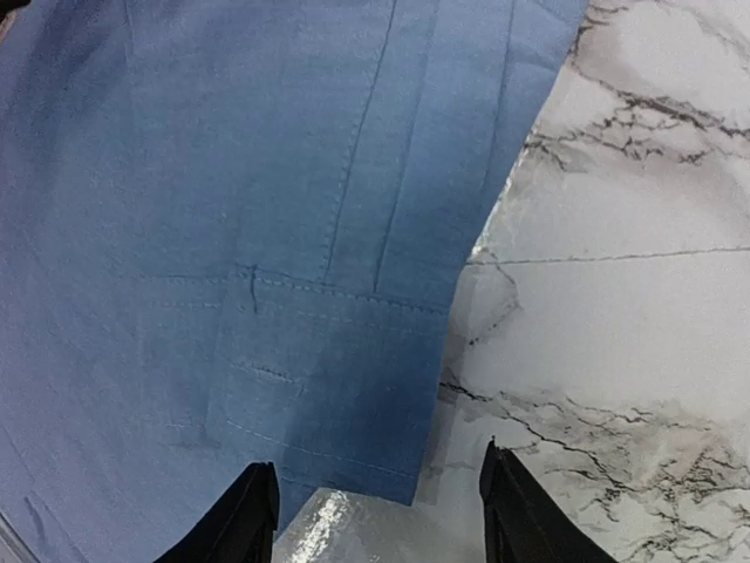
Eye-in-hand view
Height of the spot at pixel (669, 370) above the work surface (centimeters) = 0.0
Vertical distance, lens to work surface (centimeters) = 11.4
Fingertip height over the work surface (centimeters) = 2.0
